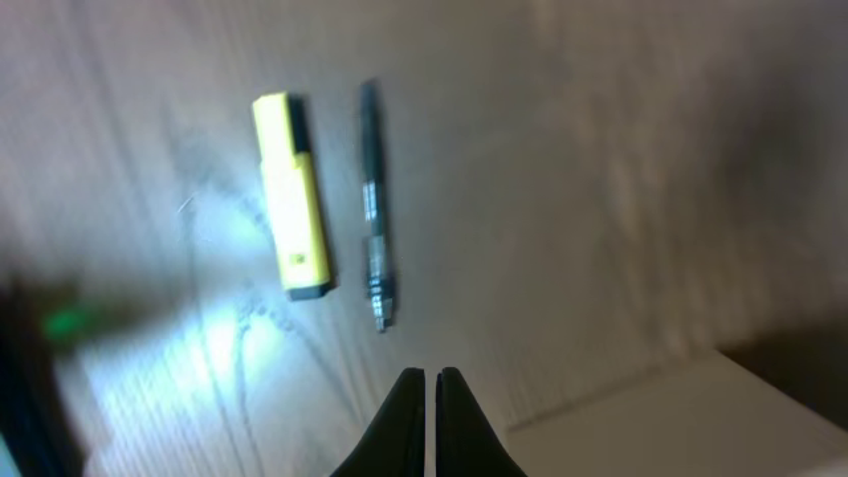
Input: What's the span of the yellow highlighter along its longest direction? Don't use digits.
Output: One hundred fifteen millimetres.
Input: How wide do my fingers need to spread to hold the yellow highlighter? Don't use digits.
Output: Twenty-seven millimetres.
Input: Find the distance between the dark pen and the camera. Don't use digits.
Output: Two hundred fifty-three millimetres.
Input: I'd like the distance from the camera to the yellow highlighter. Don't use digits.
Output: Two hundred thirty-three millimetres.
